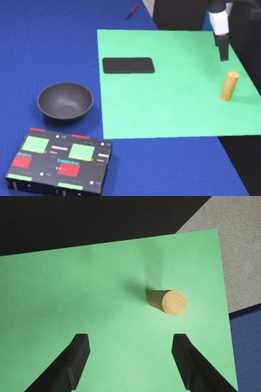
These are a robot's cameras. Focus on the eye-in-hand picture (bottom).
Prompt: Follow the gripper's pointing line: does it get within 2 centimetres of the cylinder?
[A] No [B] Yes
Response: A

Prompt: Suppose you drive the end effector forward by 6 centimetres. Would you still come up short of the cylinder?
[A] Yes [B] No
Response: B

